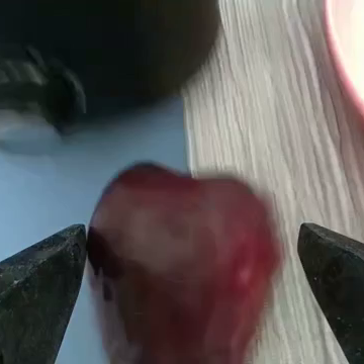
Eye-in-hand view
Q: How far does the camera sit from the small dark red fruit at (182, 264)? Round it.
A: It's 9 cm away.
